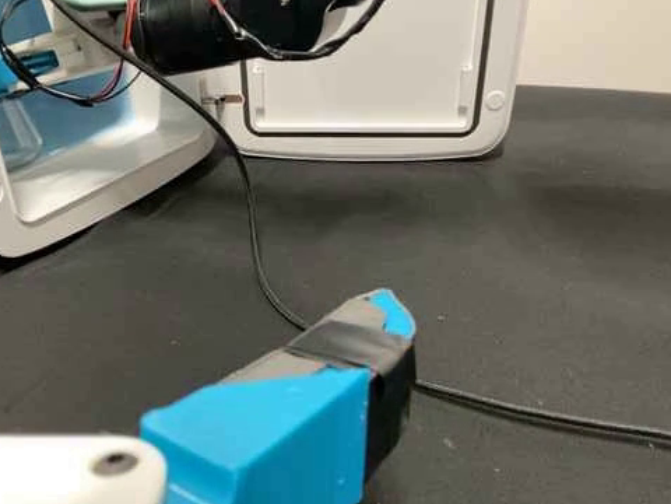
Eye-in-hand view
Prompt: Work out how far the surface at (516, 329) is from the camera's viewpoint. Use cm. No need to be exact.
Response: Roughly 35 cm.

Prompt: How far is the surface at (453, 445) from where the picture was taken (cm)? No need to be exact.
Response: The depth is 28 cm.

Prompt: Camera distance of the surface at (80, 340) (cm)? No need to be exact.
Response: I'd estimate 34 cm.

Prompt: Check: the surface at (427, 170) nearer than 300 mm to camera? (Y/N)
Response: N

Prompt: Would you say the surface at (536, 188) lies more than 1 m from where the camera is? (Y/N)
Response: N

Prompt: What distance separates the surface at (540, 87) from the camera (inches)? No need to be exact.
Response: Its depth is about 29 in.

